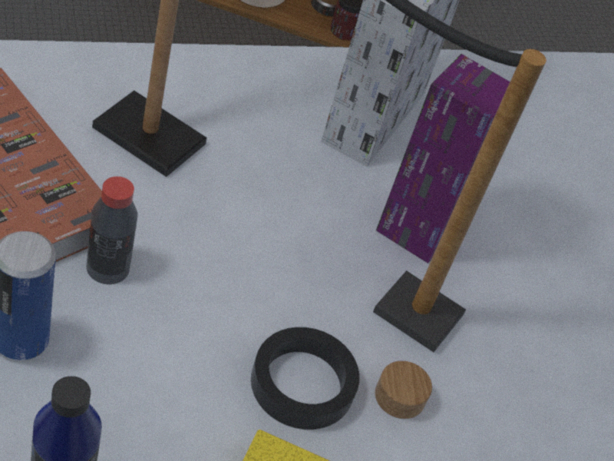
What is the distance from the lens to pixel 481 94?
46.71 inches

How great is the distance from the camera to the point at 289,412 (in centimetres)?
114.1

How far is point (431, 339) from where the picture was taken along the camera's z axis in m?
1.242

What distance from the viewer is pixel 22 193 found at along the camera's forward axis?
1234 mm

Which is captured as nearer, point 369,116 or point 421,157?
point 421,157

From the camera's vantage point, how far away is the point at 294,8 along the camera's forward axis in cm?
285.5

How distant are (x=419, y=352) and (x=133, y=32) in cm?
164.1

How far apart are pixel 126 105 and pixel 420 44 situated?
0.338 m

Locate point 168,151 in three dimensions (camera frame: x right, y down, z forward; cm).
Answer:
(-15.3, -8.7, 134.0)

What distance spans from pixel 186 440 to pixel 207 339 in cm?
11.9

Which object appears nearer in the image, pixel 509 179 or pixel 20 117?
pixel 20 117

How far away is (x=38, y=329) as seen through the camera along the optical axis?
1113mm

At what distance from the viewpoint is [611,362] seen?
1292 mm

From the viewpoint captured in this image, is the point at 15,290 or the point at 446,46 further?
the point at 446,46

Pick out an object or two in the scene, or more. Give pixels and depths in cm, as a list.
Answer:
- box [440, 155]: 122.9 cm

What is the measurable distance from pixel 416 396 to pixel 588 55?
66.6 centimetres

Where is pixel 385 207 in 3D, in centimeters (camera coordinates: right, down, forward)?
(8.5, -2.5, 131.6)

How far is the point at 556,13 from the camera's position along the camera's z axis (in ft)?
10.109
